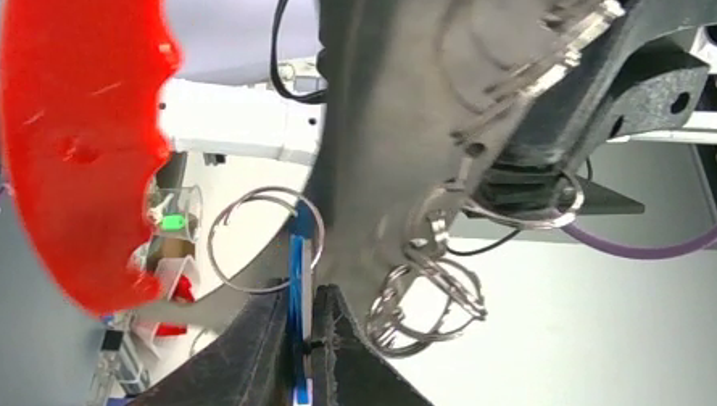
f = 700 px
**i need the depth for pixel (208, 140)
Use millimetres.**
About 552 millimetres.

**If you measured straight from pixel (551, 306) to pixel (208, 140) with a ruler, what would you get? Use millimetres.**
Just about 2744 millimetres.

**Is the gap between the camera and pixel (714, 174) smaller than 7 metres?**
Yes.

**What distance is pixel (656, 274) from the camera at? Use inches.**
Approximately 124.9 inches.

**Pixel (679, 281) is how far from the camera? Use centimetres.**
Around 316.4 centimetres.

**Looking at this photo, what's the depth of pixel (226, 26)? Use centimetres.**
That's 86.2 centimetres.

